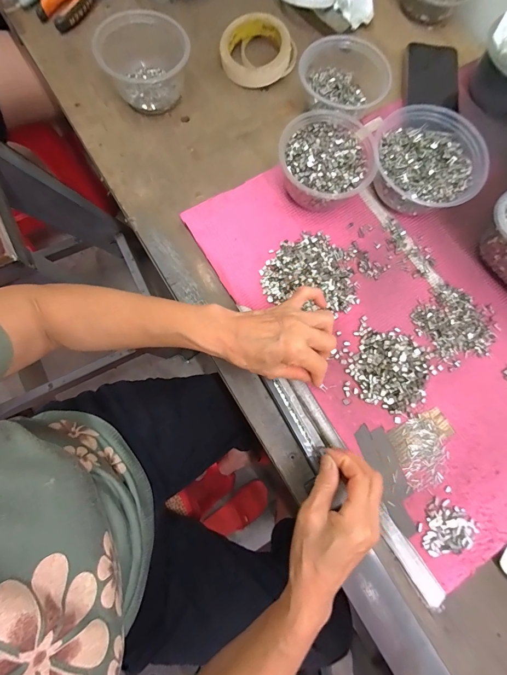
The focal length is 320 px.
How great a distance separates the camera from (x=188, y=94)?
454 mm

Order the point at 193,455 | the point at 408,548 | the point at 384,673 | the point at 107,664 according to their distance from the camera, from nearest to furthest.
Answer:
1. the point at 107,664
2. the point at 408,548
3. the point at 193,455
4. the point at 384,673

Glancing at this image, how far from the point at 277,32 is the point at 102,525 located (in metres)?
0.662

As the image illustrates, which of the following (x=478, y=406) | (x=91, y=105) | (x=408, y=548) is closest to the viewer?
(x=408, y=548)

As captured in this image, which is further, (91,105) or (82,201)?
(82,201)

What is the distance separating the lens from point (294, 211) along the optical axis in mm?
422

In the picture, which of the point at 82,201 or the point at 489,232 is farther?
the point at 82,201

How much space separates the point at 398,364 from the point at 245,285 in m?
0.204

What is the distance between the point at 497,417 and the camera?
380mm

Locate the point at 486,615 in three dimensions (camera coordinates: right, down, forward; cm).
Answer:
(25.0, 29.9, 34.6)

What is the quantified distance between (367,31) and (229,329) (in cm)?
53.4

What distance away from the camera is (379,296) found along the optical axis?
0.403 meters

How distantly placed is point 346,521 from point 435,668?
21.7 centimetres

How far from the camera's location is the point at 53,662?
22.1 cm

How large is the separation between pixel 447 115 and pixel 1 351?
1.766 ft

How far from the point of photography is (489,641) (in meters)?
0.342

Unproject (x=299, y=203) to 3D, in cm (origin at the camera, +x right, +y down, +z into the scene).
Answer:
(5.8, -16.8, 40.6)

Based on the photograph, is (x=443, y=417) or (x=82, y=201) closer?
(x=443, y=417)

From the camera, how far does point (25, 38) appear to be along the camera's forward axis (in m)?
0.463

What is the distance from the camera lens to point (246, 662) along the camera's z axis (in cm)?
28.1

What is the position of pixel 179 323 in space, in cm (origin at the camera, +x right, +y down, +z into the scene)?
(-7.3, -1.4, 32.1)

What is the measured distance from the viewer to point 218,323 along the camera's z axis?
32.2cm

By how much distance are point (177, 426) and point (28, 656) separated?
0.342 m
